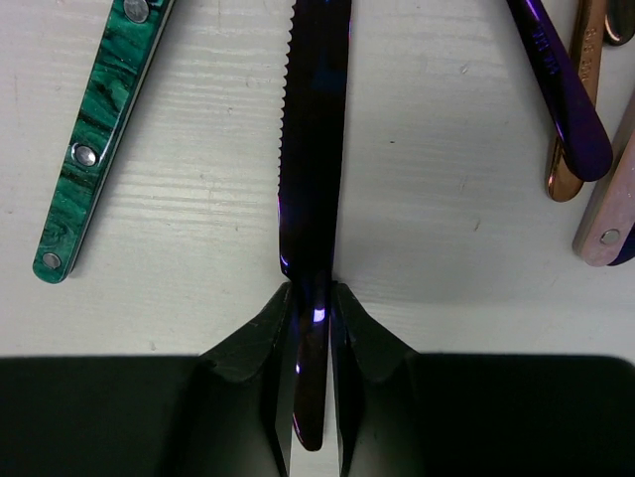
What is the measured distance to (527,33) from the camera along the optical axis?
0.332ft

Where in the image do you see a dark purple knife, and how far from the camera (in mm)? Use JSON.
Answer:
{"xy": [312, 149], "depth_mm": 123}

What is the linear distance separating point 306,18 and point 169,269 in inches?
3.84

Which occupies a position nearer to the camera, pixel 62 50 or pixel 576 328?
pixel 62 50

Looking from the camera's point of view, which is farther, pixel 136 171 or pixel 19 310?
pixel 19 310

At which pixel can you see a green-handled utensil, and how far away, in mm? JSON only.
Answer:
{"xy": [95, 149], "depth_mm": 121}

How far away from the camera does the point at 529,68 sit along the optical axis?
110 mm

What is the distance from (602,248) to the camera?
0.436 feet

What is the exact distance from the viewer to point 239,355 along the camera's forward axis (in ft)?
0.259

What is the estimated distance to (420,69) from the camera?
112mm

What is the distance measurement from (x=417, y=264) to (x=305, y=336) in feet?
0.165

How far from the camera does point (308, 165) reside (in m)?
0.125

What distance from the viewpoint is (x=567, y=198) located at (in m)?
0.123

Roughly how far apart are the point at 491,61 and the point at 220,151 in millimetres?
85

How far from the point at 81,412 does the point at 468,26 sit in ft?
0.395

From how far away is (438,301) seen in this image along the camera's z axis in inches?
5.85

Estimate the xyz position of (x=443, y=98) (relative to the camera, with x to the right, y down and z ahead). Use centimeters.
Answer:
(3.8, -4.1, 11.5)

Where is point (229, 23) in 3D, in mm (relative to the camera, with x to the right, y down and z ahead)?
(-23, -59, 108)
